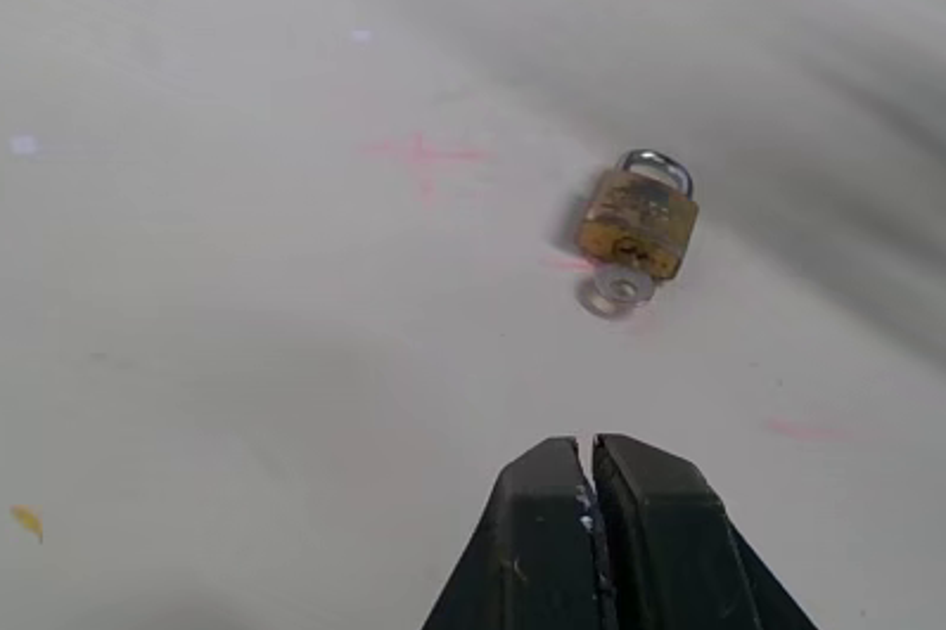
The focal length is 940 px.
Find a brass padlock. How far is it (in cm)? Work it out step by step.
Pixel: (643, 211)
Edges: (586, 215), (685, 248)
Span in the image = √((685 − 586)² + (248 − 215)²) = 104 px
Physical span ≈ 2.2 cm
Depth = focal length × physical span ÷ span in the image = 940 × 2.2 ÷ 104 = 19.9 cm
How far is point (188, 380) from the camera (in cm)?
15.0
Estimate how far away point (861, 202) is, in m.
0.24
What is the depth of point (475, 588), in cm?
7.0
